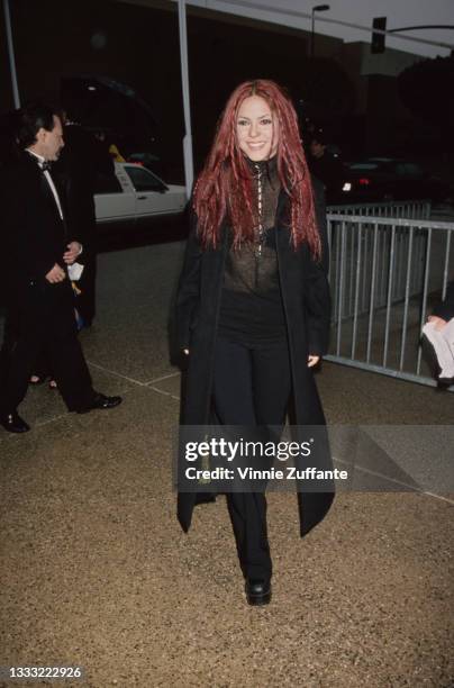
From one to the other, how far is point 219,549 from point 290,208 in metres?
1.70

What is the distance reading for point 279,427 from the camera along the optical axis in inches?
113

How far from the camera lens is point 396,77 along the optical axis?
47188 mm

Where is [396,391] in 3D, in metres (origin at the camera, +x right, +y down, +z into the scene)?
(1.38, 0.39, 5.02)

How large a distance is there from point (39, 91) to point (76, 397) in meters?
21.0

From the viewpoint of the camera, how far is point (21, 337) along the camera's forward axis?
166 inches

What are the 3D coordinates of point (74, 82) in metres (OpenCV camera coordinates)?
(-5.52, -9.48, 22.36)

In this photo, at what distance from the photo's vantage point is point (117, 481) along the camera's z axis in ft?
12.1

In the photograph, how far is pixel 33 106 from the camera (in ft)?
13.1

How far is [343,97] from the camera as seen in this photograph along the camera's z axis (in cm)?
4162

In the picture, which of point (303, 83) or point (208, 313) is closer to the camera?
point (208, 313)

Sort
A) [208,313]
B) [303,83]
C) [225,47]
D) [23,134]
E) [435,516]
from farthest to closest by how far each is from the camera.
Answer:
[303,83] → [225,47] → [23,134] → [435,516] → [208,313]

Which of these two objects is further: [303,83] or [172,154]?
[303,83]

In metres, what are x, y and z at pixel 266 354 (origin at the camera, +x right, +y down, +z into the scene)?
(0.17, 0.05, 2.64)

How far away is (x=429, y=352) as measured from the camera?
5.86 meters

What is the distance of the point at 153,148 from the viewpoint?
3045cm

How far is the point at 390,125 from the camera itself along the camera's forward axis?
47.2 meters

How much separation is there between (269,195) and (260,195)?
37mm

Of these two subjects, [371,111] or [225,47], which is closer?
[225,47]

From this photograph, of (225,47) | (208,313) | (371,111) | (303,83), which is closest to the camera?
(208,313)

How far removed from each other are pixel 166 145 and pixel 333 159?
25.2m

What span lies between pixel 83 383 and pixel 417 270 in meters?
6.29

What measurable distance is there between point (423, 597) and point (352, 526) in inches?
23.0
